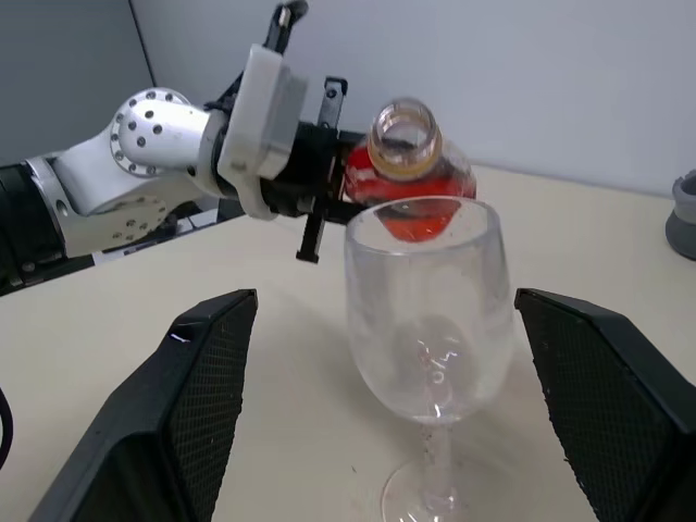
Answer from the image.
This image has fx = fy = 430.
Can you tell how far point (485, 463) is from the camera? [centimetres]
around 26.7 centimetres

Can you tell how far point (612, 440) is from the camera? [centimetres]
around 6.8 centimetres

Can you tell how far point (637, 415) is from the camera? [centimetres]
around 6.2 centimetres

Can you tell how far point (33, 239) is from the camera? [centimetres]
around 24.0 centimetres

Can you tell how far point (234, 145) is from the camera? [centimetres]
around 20.3 centimetres

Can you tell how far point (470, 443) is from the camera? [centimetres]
around 28.1 centimetres

